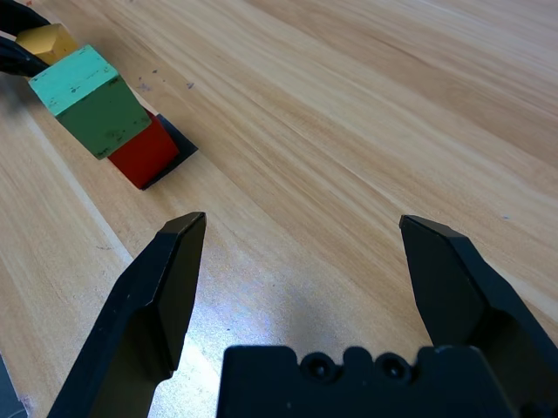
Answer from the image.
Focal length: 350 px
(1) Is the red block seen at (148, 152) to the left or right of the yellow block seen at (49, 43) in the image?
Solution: Right.
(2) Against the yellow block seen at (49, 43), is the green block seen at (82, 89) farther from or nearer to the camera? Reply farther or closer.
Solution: Closer.
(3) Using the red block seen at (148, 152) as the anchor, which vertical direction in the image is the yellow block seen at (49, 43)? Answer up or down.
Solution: Up.
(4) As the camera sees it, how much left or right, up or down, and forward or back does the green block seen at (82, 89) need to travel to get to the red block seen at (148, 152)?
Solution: 1.7 centimetres to the right, 2.6 centimetres down, 5.2 centimetres forward.
